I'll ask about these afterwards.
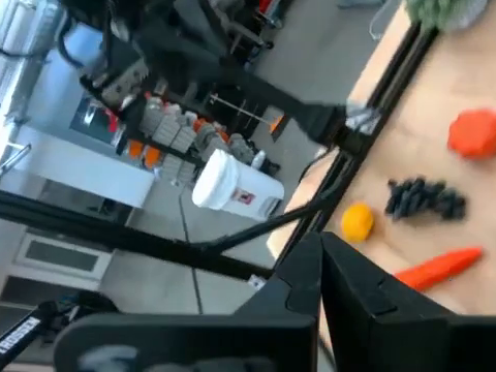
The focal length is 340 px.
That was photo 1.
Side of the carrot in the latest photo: right.
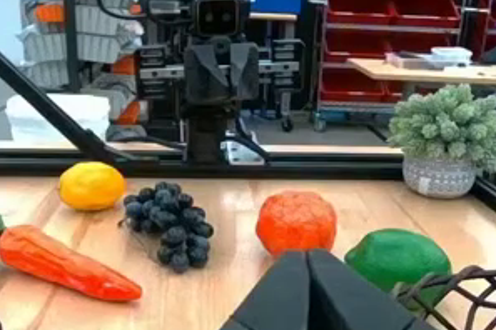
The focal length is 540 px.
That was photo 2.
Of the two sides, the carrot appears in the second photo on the left.
